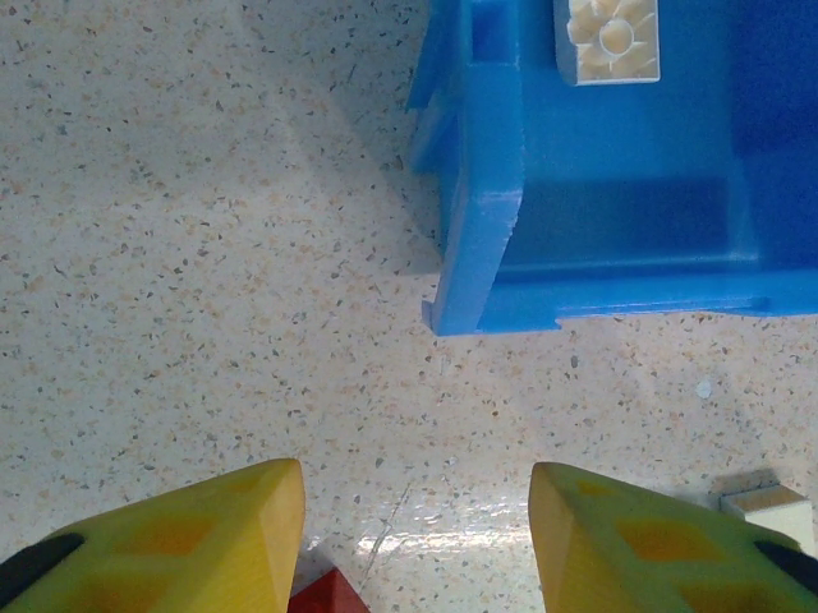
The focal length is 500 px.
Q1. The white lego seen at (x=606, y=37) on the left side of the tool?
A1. no

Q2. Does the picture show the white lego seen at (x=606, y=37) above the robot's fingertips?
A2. Yes.

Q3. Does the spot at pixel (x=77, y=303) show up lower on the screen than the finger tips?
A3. No.

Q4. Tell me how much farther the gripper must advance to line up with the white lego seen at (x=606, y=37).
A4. About 5.6 inches, forward only.

